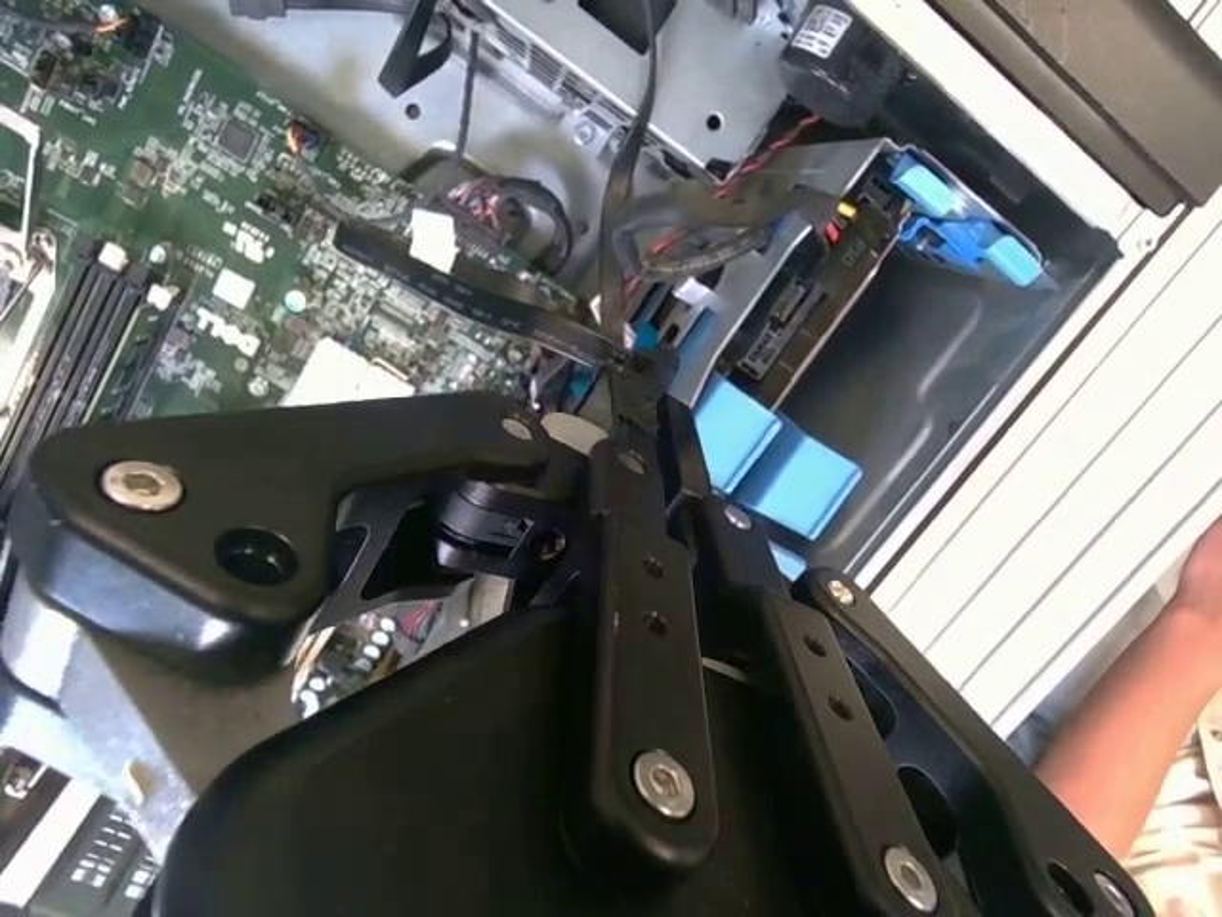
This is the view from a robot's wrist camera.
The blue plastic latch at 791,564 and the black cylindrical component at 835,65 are 13.4 cm apart.
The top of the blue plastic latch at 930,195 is 15.6 cm above the tabletop.
